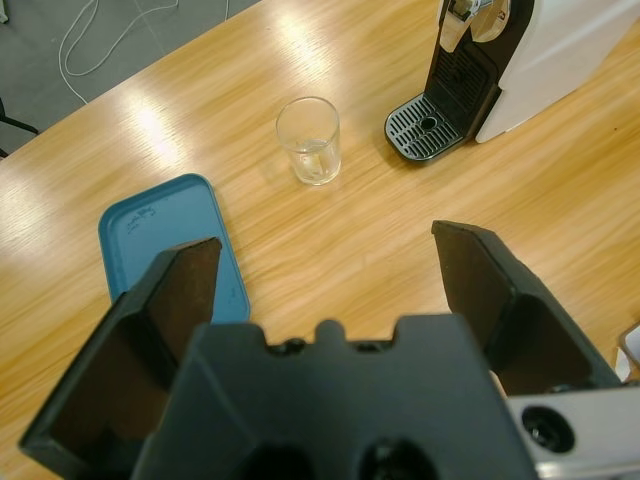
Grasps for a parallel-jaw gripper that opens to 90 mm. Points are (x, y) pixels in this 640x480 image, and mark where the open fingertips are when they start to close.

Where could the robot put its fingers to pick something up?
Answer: [[274, 148], [346, 128]]

